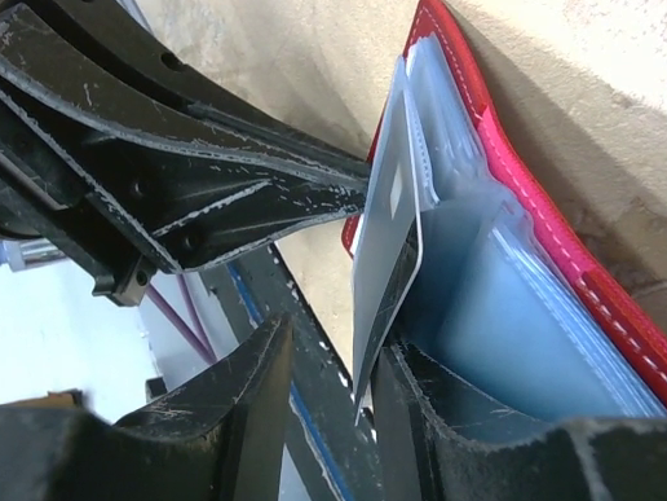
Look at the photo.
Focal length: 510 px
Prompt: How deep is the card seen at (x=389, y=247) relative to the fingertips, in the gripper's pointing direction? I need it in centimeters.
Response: 0.7

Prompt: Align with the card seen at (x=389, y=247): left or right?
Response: right

